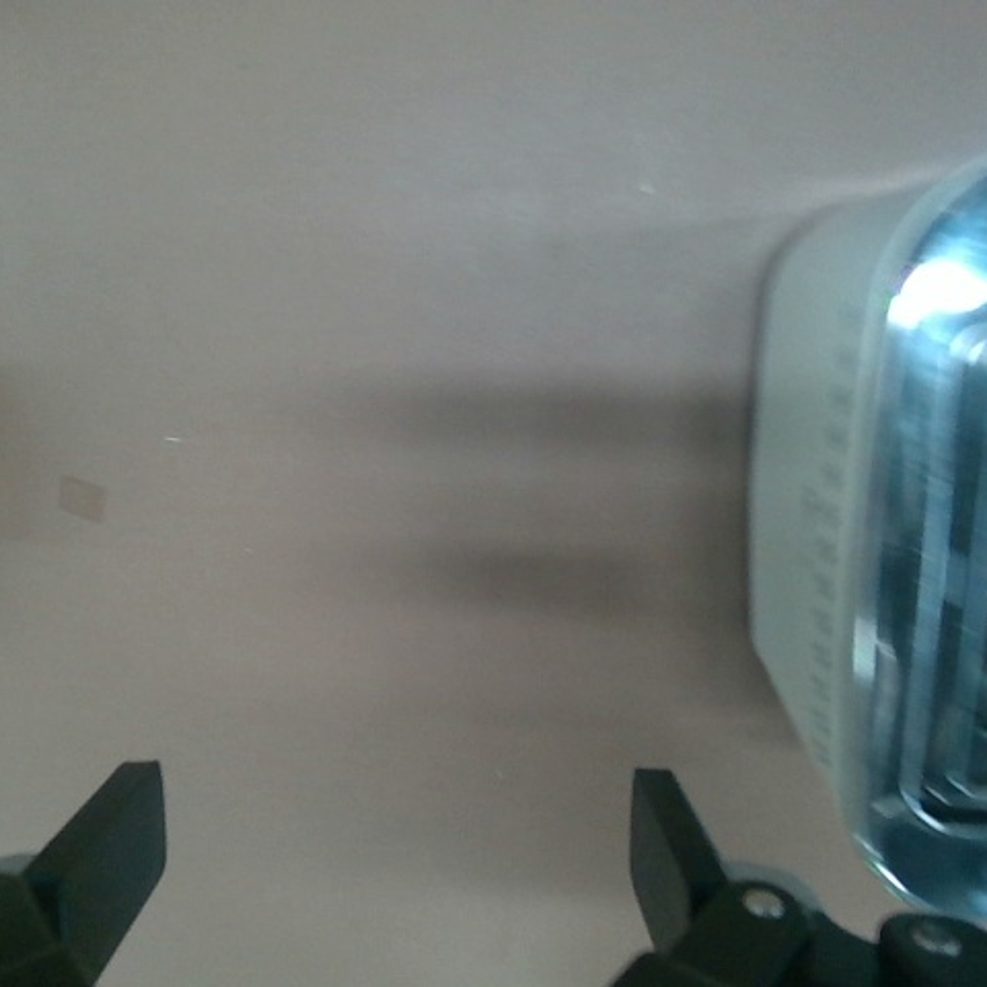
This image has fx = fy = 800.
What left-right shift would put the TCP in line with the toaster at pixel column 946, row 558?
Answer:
right: 16.0 cm
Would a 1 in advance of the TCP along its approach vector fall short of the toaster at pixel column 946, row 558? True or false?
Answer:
true
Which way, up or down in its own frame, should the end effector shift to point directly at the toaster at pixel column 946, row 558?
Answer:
up
